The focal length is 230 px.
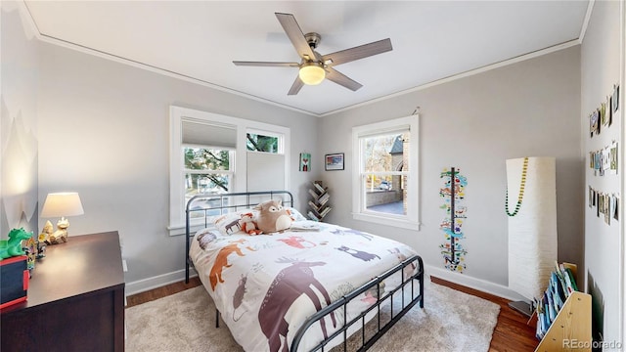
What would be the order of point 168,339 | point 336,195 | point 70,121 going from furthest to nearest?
point 336,195, point 70,121, point 168,339

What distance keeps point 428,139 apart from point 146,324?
143 inches

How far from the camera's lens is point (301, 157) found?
13.9ft

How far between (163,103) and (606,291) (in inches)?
158

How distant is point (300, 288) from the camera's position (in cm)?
140

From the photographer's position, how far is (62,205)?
6.07 feet

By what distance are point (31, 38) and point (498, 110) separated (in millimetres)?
4421

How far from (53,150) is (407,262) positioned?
11.1 ft

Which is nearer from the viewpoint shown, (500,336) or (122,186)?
(500,336)

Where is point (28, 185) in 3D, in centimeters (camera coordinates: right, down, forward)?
(-227, 7, 187)

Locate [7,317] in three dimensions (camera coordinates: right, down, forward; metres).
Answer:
(-1.08, 0.50, 0.83)

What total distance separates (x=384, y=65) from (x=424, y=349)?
2650 millimetres

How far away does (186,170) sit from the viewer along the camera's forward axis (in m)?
2.98

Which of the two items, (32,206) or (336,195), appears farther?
(336,195)

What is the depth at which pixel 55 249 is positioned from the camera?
1680mm

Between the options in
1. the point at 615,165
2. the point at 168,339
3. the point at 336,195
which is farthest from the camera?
the point at 336,195

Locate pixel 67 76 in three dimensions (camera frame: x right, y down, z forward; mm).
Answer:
(-2354, -950, 2242)

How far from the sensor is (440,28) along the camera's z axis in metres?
1.95

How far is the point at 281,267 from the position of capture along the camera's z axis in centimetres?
167

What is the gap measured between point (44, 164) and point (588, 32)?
4.74m

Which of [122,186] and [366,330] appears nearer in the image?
[366,330]

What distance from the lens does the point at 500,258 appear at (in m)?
2.56

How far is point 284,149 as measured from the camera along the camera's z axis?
405 centimetres
